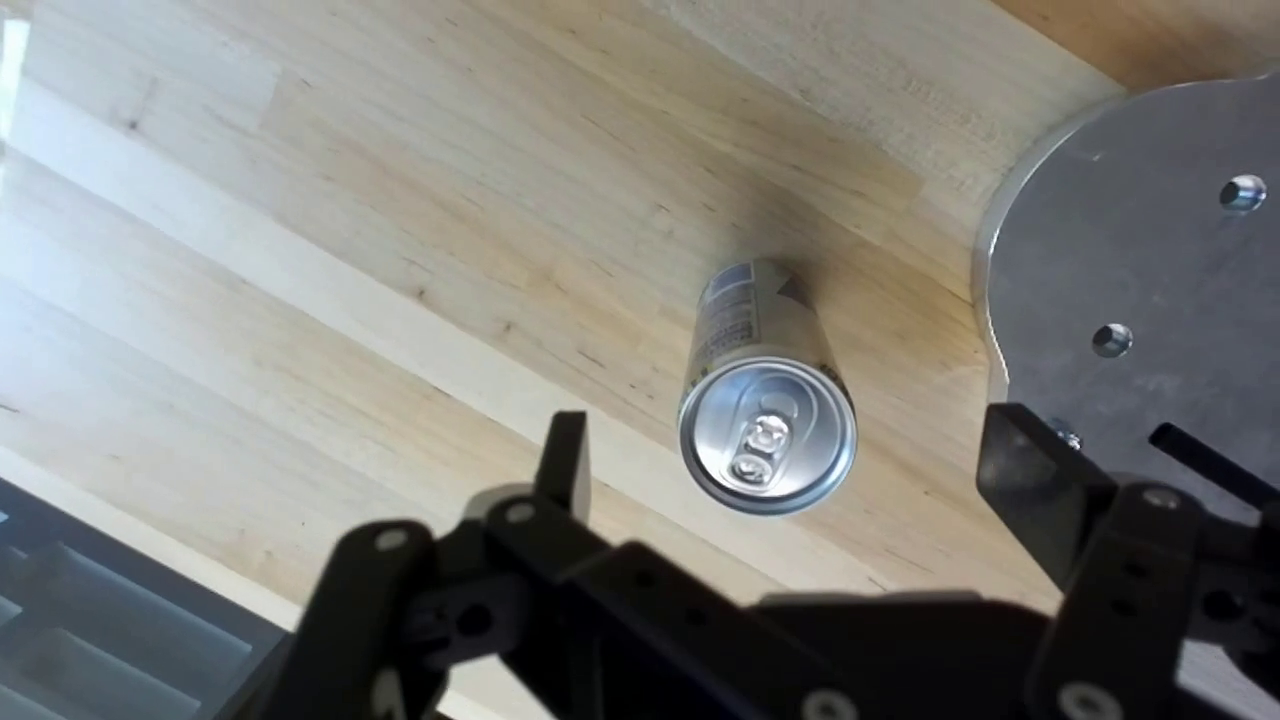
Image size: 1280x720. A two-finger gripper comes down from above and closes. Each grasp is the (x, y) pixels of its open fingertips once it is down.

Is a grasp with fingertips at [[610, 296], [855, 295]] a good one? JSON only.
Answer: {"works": false, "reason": "slips"}

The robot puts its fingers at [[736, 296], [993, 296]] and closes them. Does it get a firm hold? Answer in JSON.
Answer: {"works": false, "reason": "slips"}

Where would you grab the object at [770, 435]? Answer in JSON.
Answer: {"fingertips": [[650, 408], [877, 386]]}

